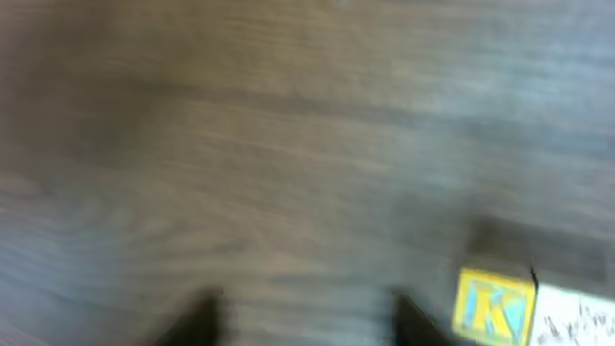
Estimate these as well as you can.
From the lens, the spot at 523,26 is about twenty centimetres away.
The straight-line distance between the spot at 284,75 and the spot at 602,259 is eighteen centimetres.
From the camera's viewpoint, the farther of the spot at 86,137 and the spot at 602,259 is the spot at 86,137.
